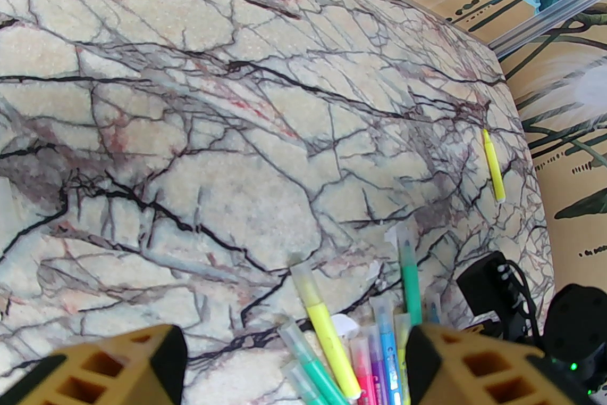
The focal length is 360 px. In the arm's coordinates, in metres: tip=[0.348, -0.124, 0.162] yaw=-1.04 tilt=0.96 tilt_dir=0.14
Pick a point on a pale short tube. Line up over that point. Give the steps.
Pale short tube: at (0, 202)
Going straight down, the gripper lands at: (171, 313)
Offset right in the image ≈ -0.132 m
Offset up in the image ≈ 0.054 m
Image right, in the arm's axes = (cos(yaw), sin(yaw)) = (cos(-1.04), sin(-1.04)) = (0.506, -0.862)
Image up, in the arm's axes = (-sin(yaw), cos(yaw)) = (0.862, 0.506)
Move = offset right × image right + offset up × image up = -0.132 × (0.506, -0.862) + 0.054 × (0.862, 0.506) = (-0.020, 0.141) m
Goal = tip + move = (0.348, -0.124) + (-0.020, 0.141) = (0.328, 0.017) m
Distance to move = √((-0.020)² + 0.141²) = 0.142 m
Lined up already (within 0.02 m)? 0.142 ≥ 0.02, so no
